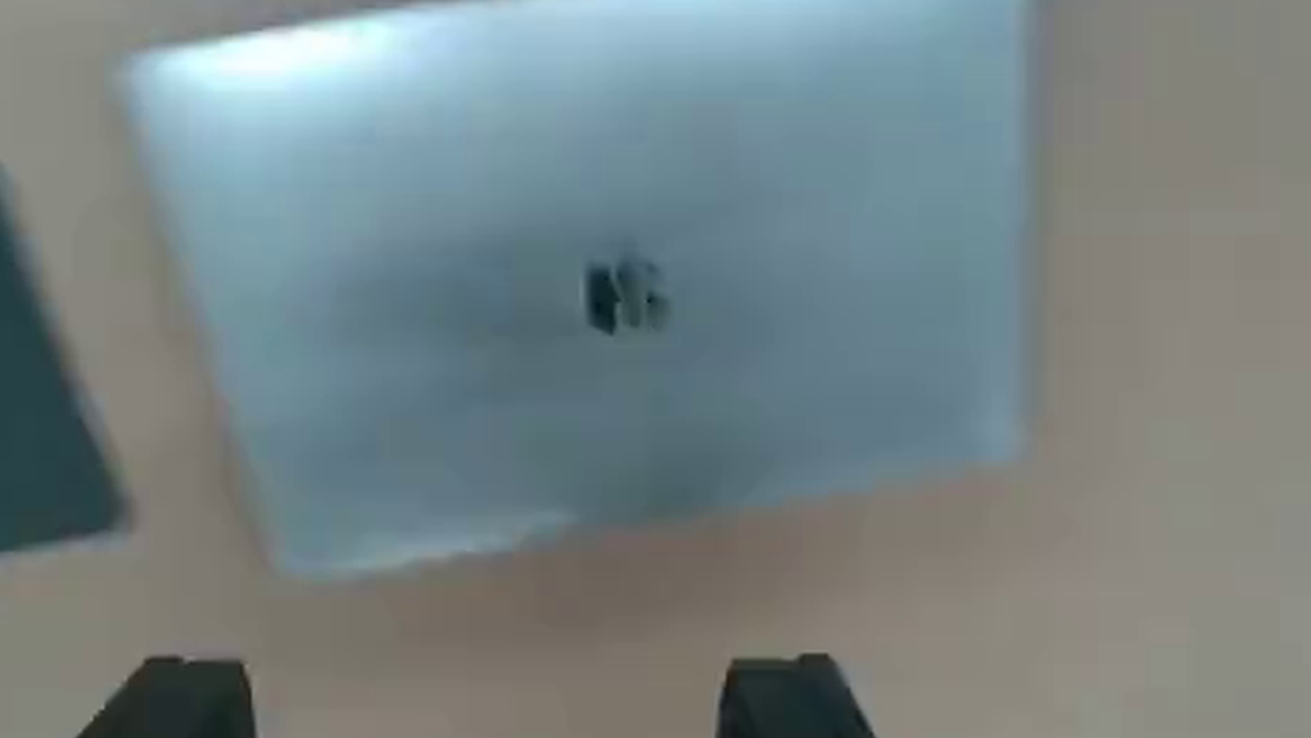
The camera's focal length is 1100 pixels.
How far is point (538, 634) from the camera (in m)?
0.477
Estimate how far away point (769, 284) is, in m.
0.411
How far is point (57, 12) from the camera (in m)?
0.367
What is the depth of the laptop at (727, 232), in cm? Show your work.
True span ≈ 31.0 cm
Endpoints: (197, 321), (1028, 182)
Apparent span = √((1028 - 197)² + (321 - 182)²) = 843 px
Distance = focal length × true span / apparent span = 1100 × 31.0 / 843 = 40.5 cm
